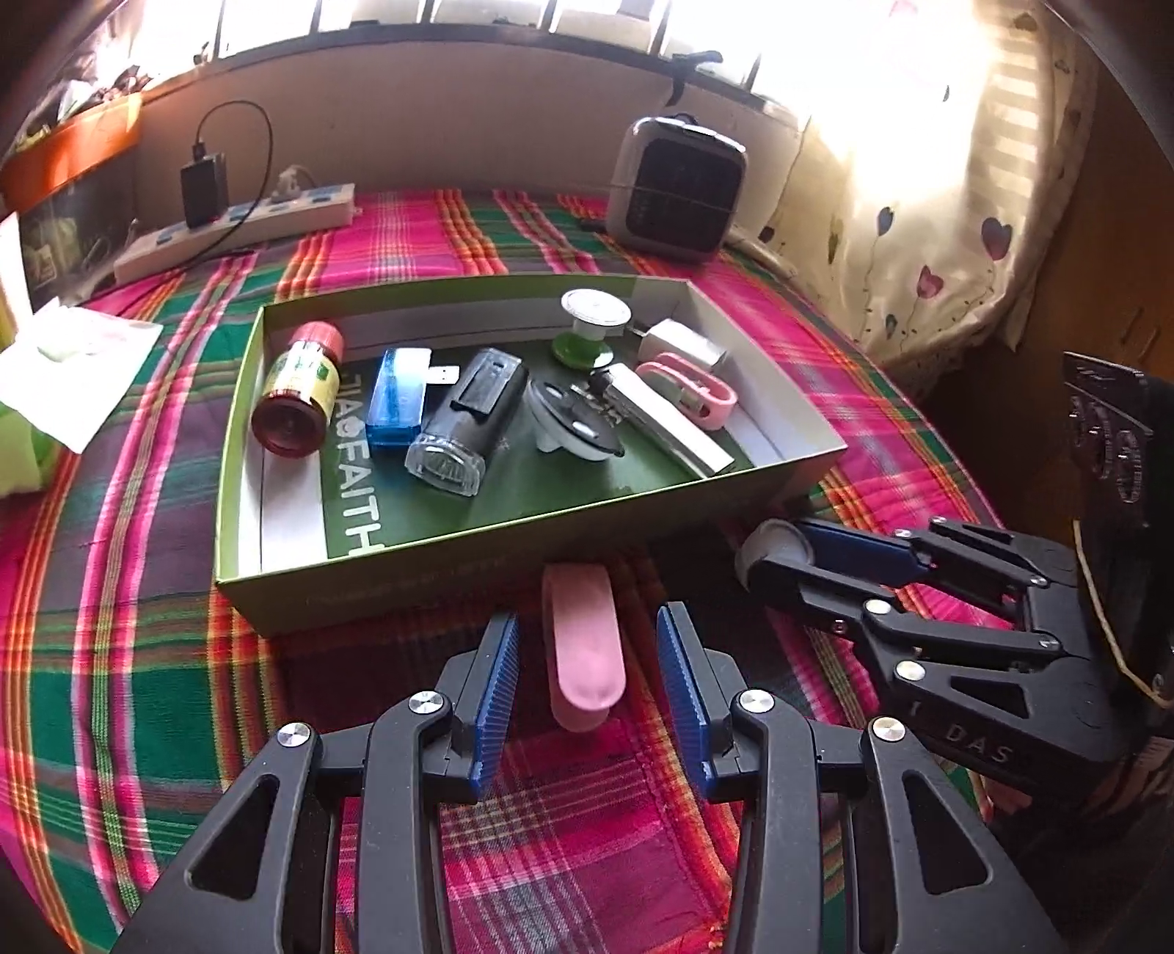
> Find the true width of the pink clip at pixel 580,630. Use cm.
roughly 2.0cm
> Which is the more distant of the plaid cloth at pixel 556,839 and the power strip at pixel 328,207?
the power strip
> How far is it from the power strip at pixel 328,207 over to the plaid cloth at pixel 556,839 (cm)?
roughly 45.2cm
